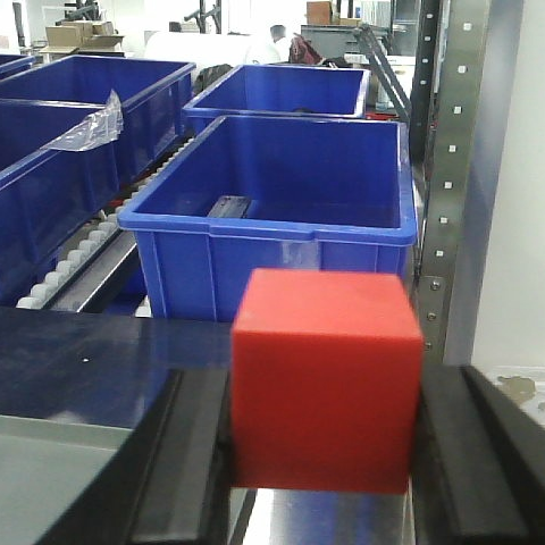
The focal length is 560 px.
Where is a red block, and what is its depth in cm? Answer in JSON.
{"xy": [328, 343], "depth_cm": 9.1}
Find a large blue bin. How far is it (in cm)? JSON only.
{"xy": [152, 87], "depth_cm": 119.8}
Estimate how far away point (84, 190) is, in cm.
97.1
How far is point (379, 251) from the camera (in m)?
0.632
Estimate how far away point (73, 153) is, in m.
0.919
